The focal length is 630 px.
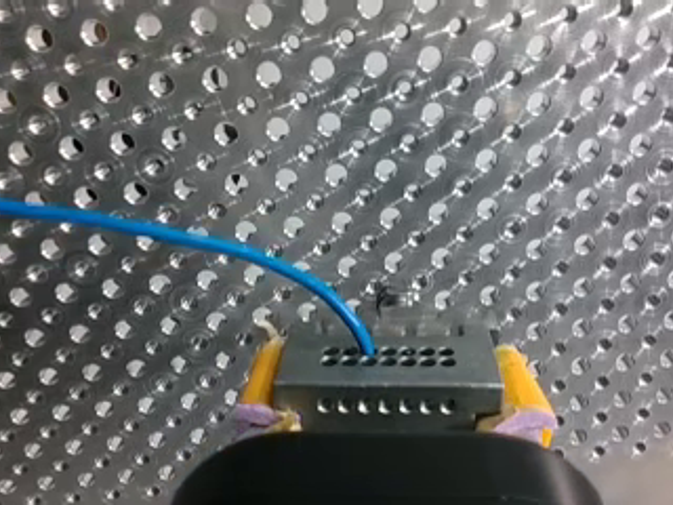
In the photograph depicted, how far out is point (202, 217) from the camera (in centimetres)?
26.4

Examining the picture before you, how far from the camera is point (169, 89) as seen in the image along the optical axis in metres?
0.245

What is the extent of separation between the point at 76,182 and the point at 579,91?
7.81 inches

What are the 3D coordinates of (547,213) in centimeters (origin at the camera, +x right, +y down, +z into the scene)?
(8.7, -1.6, 25.5)

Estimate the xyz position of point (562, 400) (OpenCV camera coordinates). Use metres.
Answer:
(0.106, 0.069, 0.288)

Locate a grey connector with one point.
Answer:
[385, 358]

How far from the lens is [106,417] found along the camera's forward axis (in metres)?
0.303

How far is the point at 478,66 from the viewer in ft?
0.771

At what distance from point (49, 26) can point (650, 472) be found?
32.7cm

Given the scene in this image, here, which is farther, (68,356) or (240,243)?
(68,356)

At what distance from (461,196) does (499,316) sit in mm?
58

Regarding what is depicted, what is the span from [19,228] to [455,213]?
0.178 meters

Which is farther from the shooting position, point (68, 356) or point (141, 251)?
point (68, 356)

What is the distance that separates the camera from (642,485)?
0.305 meters

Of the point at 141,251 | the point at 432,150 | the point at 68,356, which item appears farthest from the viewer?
the point at 68,356

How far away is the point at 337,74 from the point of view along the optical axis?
23.9 centimetres

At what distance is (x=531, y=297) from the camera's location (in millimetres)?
270

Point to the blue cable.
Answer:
[146, 230]

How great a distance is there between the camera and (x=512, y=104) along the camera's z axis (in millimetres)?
239
